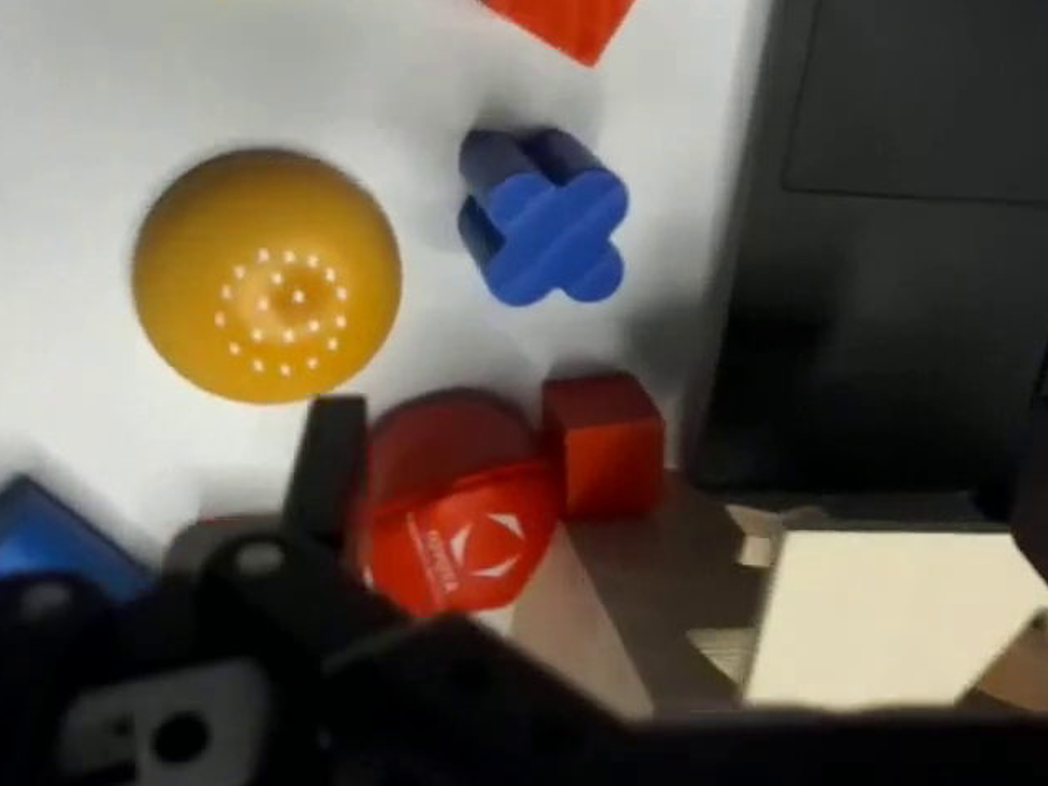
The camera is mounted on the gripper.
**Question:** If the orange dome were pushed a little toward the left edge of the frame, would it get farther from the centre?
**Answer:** yes

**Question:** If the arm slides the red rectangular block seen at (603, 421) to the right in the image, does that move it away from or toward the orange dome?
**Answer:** away from

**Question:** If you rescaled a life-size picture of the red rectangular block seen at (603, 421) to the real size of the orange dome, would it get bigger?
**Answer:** yes

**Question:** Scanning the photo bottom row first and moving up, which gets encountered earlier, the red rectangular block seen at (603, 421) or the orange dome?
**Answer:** the red rectangular block

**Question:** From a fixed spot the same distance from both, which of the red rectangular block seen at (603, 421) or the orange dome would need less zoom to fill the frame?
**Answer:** the orange dome

